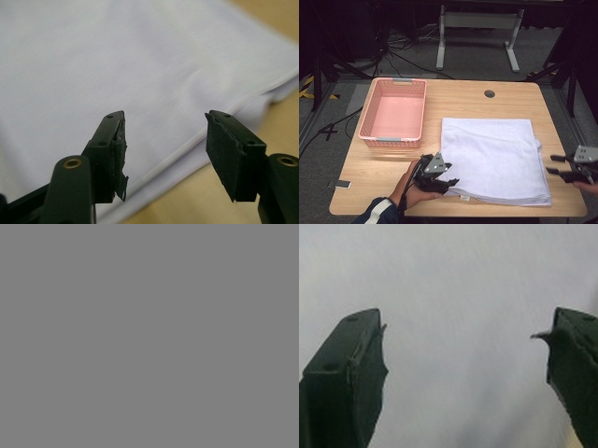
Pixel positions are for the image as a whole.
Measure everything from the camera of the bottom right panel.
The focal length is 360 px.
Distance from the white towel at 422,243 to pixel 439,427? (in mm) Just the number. 121
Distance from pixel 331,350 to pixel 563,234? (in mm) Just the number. 204
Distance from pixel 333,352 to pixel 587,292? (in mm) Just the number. 176
